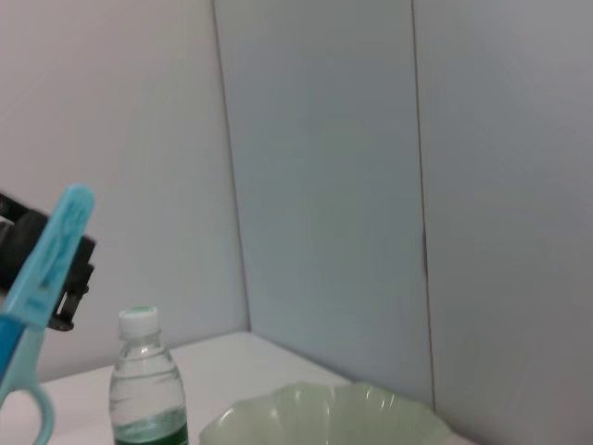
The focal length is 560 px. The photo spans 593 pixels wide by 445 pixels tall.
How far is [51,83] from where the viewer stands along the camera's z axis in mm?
790

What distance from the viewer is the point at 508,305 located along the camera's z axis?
521mm

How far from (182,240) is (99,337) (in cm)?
19.0

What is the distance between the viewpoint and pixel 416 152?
586 mm

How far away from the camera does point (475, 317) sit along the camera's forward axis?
553mm

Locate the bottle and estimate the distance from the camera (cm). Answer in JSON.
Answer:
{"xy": [145, 388], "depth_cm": 44.7}

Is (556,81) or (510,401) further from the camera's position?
(510,401)

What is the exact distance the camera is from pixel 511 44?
0.48 m

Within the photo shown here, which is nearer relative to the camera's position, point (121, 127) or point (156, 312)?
point (156, 312)

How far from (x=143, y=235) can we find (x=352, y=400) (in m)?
0.45

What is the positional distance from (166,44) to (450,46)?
0.49 metres

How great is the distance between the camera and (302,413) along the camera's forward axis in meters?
0.56

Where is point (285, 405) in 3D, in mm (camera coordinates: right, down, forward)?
(-17, 182, 565)

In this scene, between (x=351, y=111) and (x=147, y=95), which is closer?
(x=351, y=111)

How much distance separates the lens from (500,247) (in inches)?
20.39

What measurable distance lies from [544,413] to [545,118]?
0.26 meters

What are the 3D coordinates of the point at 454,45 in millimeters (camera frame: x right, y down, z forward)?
(142, -166, 528)

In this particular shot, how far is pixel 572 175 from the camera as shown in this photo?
1.484 ft
